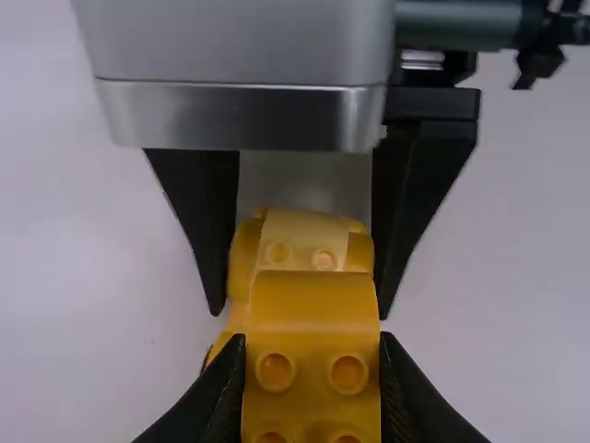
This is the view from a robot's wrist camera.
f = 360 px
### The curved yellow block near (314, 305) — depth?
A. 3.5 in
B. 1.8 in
A. 3.5 in

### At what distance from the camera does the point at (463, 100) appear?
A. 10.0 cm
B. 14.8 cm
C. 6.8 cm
A. 10.0 cm

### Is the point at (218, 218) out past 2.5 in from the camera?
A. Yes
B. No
A. Yes

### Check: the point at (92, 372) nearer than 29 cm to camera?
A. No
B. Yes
B. Yes

